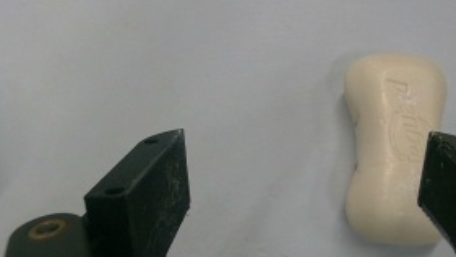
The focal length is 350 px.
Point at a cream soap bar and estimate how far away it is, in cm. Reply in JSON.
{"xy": [395, 145], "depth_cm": 15.9}
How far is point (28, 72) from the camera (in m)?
0.188
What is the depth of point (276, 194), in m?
0.181
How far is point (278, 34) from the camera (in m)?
0.203
